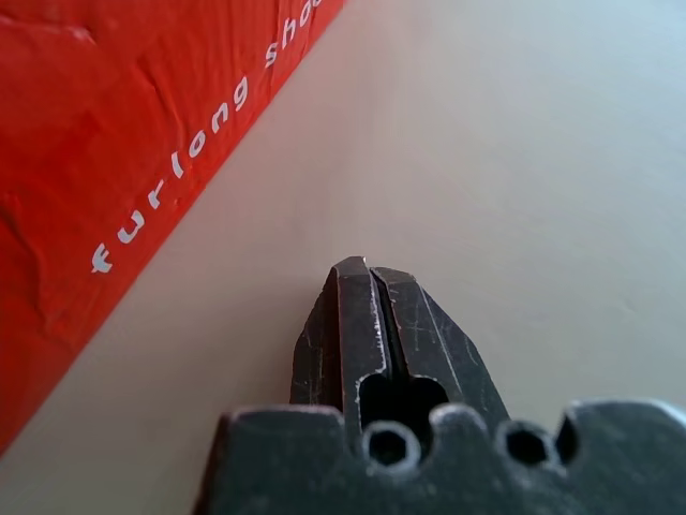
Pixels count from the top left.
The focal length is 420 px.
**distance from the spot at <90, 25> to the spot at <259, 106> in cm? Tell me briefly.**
The distance of the spot at <90, 25> from the spot at <259, 106> is about 6.6 centimetres.

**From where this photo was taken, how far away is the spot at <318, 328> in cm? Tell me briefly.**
From the viewpoint of this photo, the spot at <318, 328> is 7.2 centimetres away.

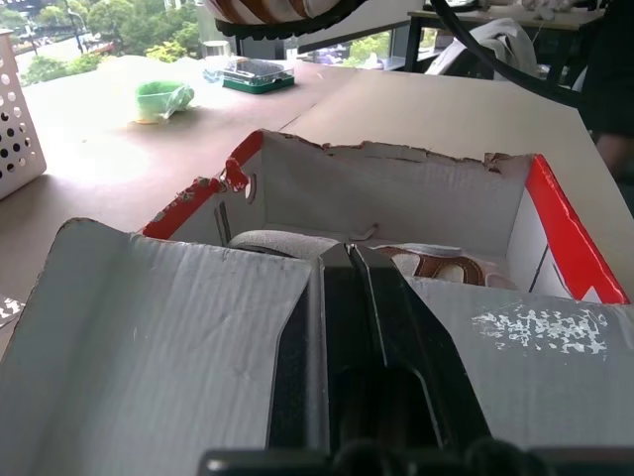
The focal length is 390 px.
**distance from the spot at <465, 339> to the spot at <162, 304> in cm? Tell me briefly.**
The distance of the spot at <465, 339> from the spot at <162, 304> is about 9.9 centimetres.

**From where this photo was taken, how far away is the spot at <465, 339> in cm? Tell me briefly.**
From the viewpoint of this photo, the spot at <465, 339> is 11.5 centimetres away.

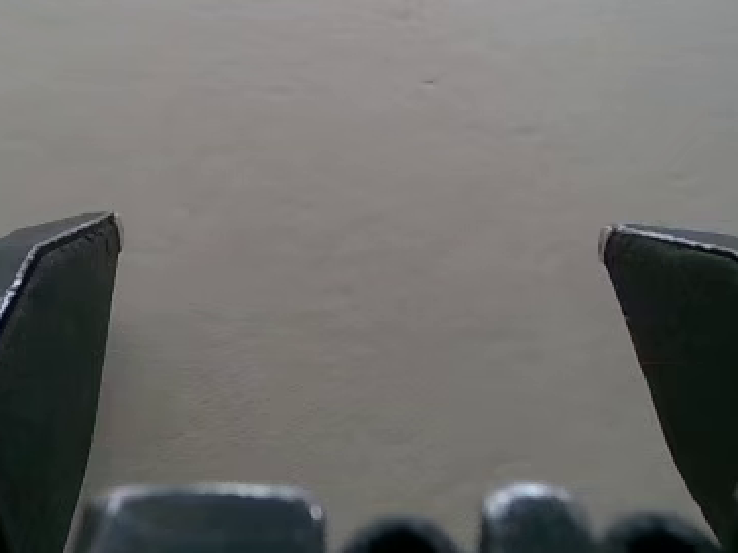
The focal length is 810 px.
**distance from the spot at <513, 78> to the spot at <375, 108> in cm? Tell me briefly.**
The distance of the spot at <513, 78> from the spot at <375, 108> is about 3.1 centimetres.

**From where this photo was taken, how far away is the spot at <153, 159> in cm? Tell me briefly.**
From the viewpoint of this photo, the spot at <153, 159> is 12.8 centimetres away.

